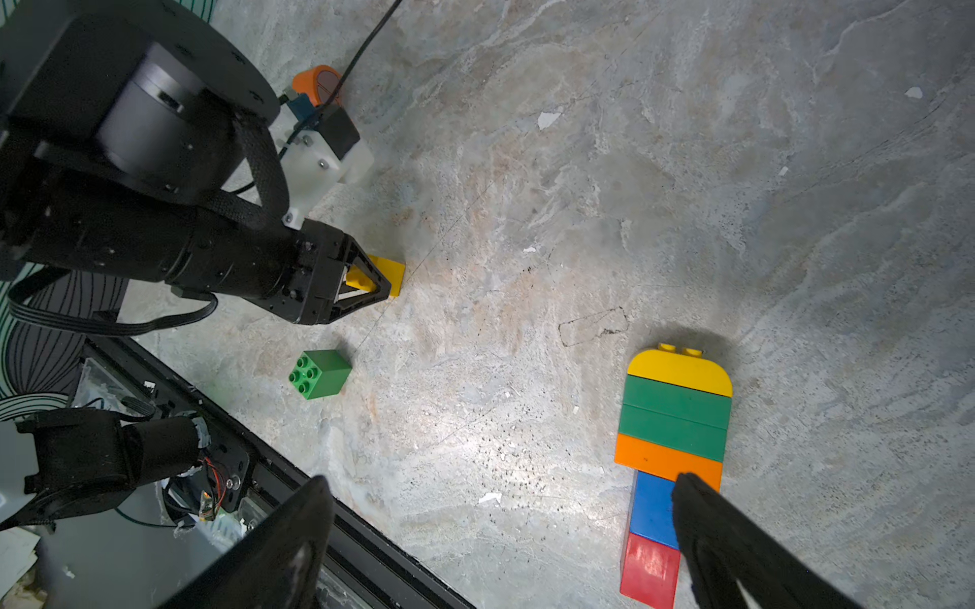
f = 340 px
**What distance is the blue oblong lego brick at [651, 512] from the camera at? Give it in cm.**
The distance between the lens and the blue oblong lego brick at [651, 512] is 22.8 cm.

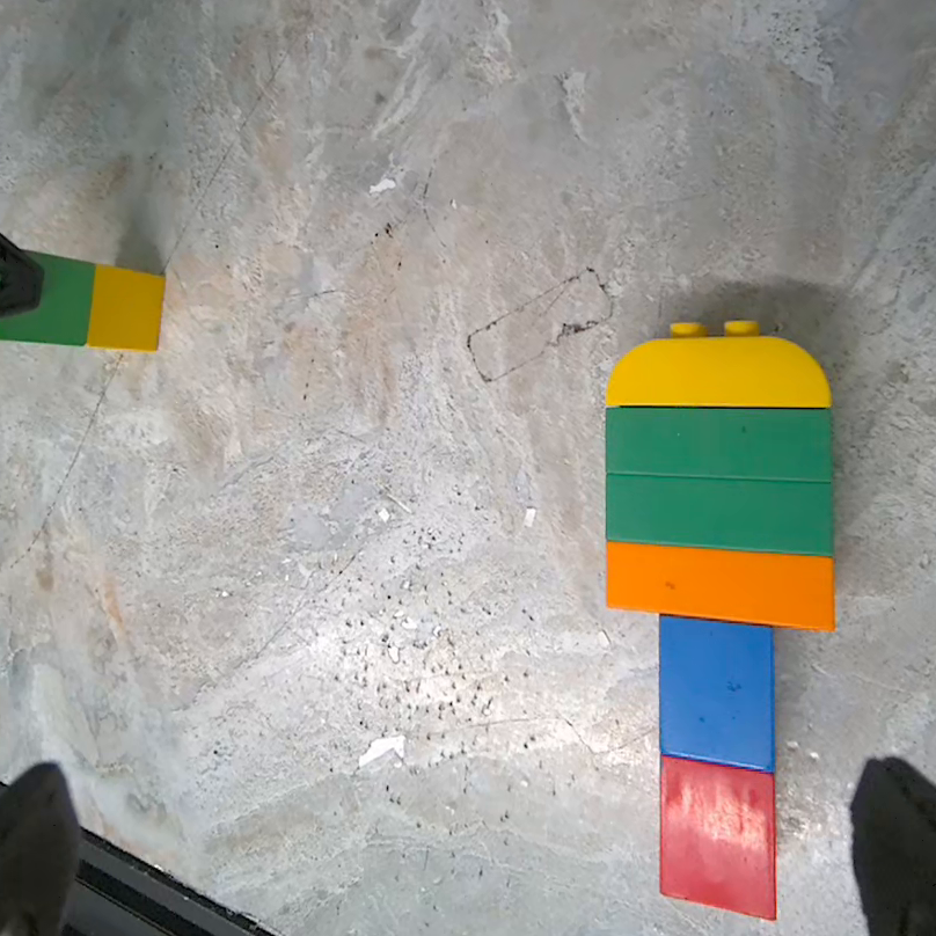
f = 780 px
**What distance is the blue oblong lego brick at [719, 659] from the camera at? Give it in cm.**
The distance between the lens and the blue oblong lego brick at [719, 659] is 22.8 cm.

